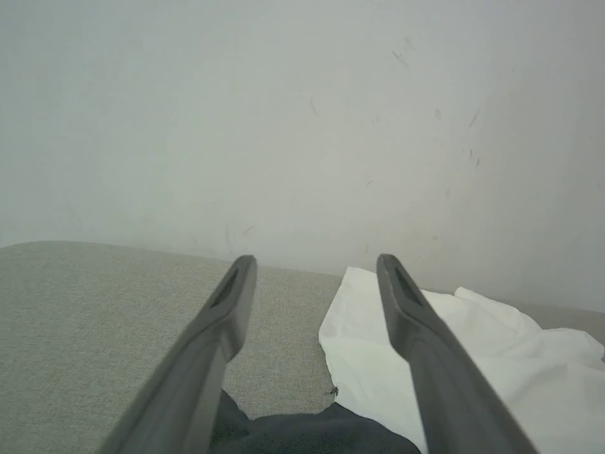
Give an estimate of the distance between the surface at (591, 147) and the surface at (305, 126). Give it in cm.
50.9
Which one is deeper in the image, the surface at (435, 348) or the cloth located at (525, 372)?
cloth located at (525, 372)
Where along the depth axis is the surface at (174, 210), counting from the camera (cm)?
56.5
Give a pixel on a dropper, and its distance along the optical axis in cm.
not in the image
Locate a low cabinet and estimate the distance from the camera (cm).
not in view
